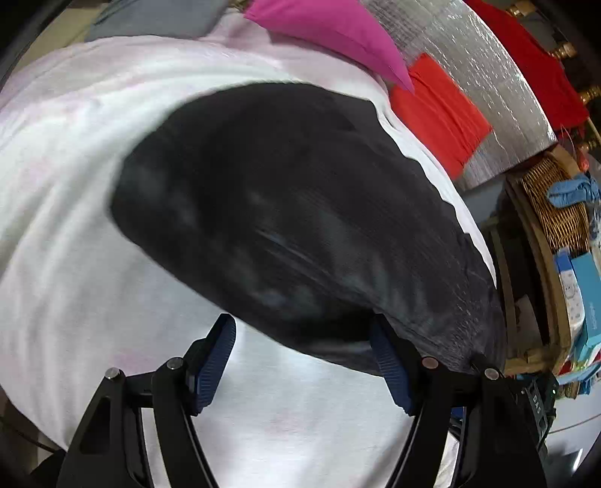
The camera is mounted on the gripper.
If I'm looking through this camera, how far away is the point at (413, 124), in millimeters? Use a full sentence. The estimated depth of the point at (413, 124) from the camera is 573 millimeters.
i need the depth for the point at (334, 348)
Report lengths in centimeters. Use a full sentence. From where the picture was taken, the point at (334, 348) is about 11.7 centimeters away.
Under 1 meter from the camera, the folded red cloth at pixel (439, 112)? yes
